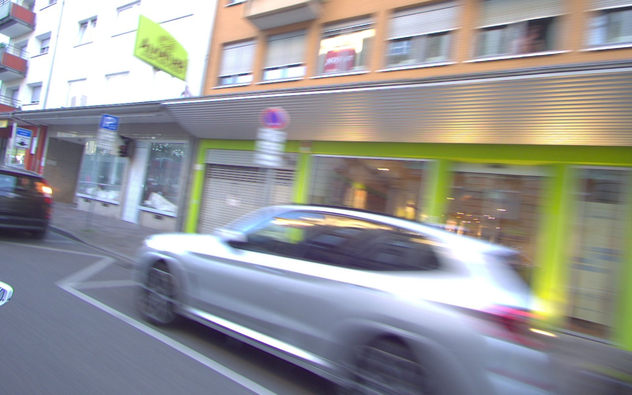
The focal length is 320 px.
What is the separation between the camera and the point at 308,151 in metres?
8.80

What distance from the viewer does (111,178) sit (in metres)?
16.5

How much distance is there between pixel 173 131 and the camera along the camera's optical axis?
11.9 meters

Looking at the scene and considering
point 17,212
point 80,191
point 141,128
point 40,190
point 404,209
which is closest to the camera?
point 17,212

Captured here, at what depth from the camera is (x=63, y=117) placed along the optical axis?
14.3m

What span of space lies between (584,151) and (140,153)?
13760 millimetres

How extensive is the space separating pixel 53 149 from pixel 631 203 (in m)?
23.1

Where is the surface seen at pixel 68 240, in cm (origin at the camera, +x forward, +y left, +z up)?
(873, 669, -87)

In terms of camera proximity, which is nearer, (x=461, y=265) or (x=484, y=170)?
(x=461, y=265)

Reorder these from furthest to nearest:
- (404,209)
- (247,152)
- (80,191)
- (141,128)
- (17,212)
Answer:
(80,191), (404,209), (141,128), (247,152), (17,212)

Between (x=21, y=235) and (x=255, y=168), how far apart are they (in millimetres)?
6067

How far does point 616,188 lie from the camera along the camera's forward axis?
6.63 metres

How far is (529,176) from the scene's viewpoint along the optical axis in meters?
6.53

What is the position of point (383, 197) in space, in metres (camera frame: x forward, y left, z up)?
(13.36, -2.73, 0.34)

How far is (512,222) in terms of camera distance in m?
11.6

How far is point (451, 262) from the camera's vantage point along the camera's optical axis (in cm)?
259

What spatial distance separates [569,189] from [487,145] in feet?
5.24

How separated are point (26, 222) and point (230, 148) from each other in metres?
5.30

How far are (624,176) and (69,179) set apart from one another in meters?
23.2

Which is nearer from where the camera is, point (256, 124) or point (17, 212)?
point (17, 212)

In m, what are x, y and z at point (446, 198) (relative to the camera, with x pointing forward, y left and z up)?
(7.13, -2.84, 0.15)

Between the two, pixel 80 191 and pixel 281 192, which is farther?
pixel 80 191

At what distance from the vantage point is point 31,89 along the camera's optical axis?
1942 centimetres
